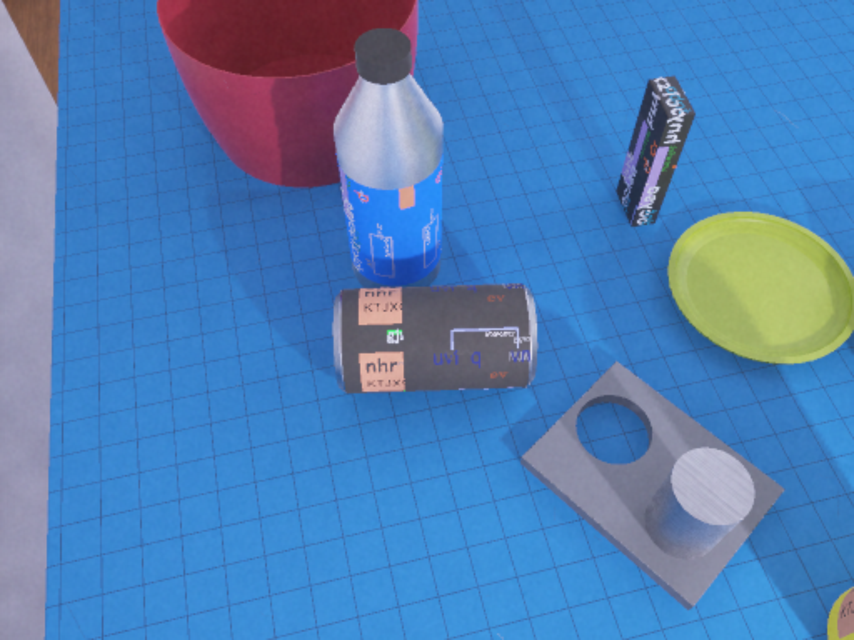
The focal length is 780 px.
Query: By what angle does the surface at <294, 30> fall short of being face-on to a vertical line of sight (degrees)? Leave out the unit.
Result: 78
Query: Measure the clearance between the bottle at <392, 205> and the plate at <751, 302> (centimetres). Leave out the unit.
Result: 16.1
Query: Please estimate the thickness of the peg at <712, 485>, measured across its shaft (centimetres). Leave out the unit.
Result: 4.2
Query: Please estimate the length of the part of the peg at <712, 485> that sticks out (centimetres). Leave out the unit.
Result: 6.0
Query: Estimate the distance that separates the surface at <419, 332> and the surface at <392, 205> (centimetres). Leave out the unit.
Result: 7.8
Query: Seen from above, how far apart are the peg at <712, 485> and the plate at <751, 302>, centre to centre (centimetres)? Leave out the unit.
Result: 19.3
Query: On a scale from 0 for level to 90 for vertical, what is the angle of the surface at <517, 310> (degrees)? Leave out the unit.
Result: 4
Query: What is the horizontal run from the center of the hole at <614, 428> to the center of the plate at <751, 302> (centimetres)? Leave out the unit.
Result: 16.3
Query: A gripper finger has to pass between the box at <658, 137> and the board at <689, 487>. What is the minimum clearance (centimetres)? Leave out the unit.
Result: 12.4
